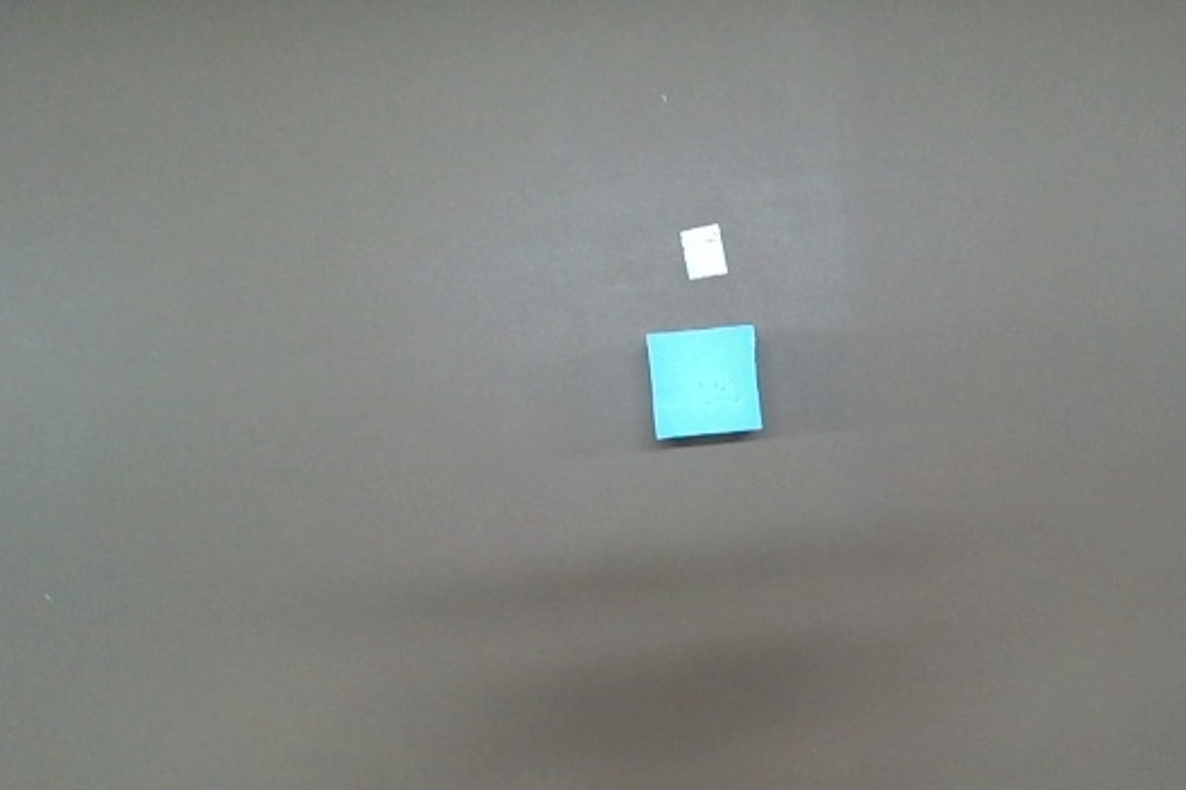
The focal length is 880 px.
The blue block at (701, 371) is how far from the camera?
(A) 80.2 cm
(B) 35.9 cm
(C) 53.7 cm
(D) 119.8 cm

(C) 53.7 cm

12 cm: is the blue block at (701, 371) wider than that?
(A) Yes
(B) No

(B) No

